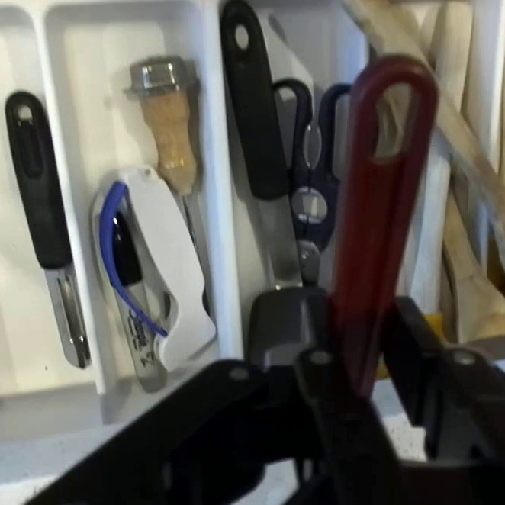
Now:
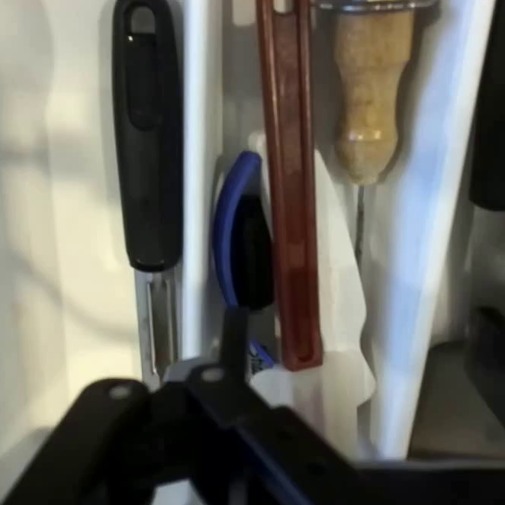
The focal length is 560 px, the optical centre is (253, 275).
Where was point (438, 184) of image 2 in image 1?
[218, 187]
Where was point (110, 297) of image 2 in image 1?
[30, 291]
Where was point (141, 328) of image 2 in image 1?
[56, 311]
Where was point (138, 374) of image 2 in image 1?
[58, 345]
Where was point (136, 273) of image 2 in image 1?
[46, 272]
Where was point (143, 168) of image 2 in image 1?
[38, 201]
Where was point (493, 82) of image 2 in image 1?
[242, 123]
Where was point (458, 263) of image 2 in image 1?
[260, 237]
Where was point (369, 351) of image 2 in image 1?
[210, 302]
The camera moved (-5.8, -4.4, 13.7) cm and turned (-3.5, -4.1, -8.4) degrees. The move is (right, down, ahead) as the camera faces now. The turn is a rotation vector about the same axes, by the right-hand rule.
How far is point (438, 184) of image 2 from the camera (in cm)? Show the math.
In image 1: (218, 187)
Lens distortion: small
Corrected for the turn = (218, 187) rotated by (3.5, 4.1, 8.4) degrees = (274, 150)
Parallax in x = 274 - 438 = -164 px
Pixels from centre = 274 - 253 = 21 px
Depth = (focal length * move right - pixels from centre * move ahead) / parallax = (560 * (-5.8) - 21 * 13.7) / (-164) = (-3248 - 287.7) / (-164) = -3535.7 / (-164) = 21.6 cm
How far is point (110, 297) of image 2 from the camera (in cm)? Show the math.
In image 1: (30, 291)
Lens distortion: small
Corrected for the turn = (30, 291) rotated by (3.5, 4.1, 8.4) degrees = (77, 228)
Parallax in y = 228 - 297 = -69 px
Pixels from centre = 228 - 275 = -47 px
Depth = (focal length * move down - pixels from centre * move ahead) / parallax = (560 * (-4.4) - (-47) * 13.7) / (-69) = (-2464 - (-643.9)) / (-69) = -1820.1 / (-69) = 26.4 cm
